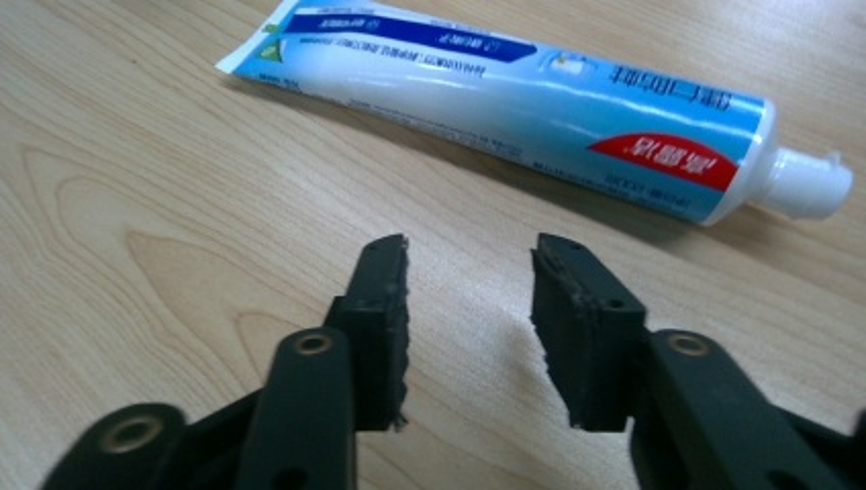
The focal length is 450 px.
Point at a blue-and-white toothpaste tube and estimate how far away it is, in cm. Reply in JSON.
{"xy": [656, 137], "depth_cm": 12.1}
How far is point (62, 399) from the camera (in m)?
0.14
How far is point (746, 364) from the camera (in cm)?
12.6
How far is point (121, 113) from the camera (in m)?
0.19
